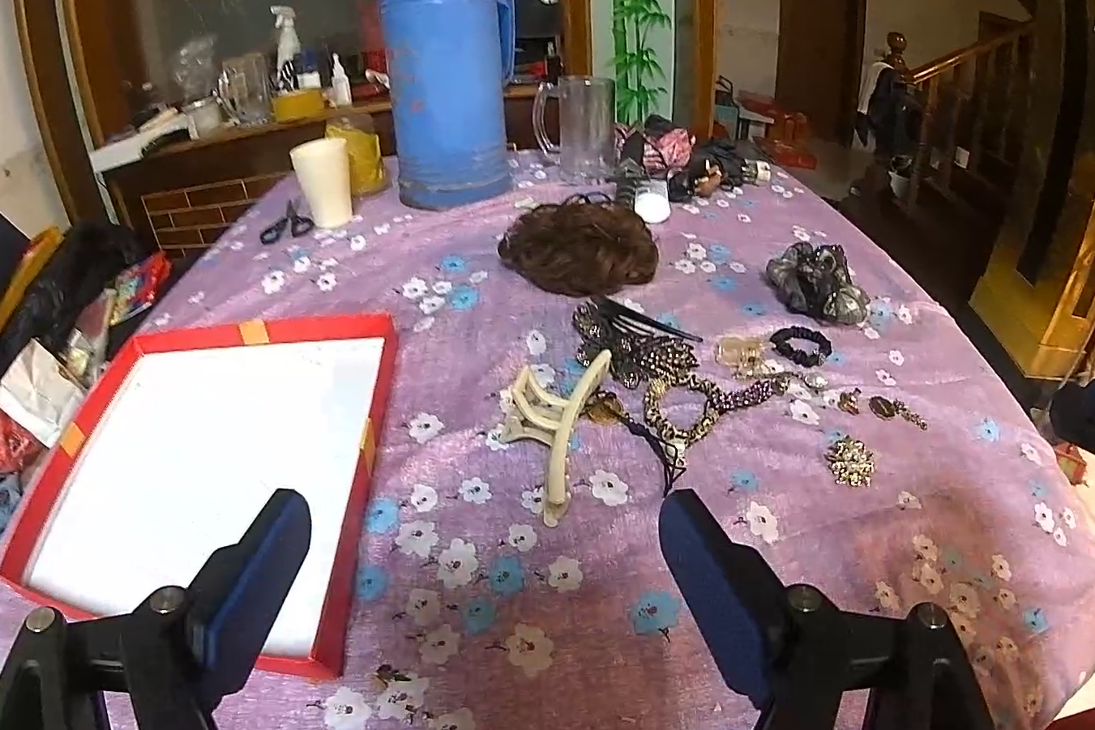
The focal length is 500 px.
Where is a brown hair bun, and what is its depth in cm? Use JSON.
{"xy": [572, 249], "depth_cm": 41.9}
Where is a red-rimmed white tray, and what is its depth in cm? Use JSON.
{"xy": [198, 421], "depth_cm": 33.2}
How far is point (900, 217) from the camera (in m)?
2.03
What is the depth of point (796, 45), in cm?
318.1
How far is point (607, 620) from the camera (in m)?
0.21
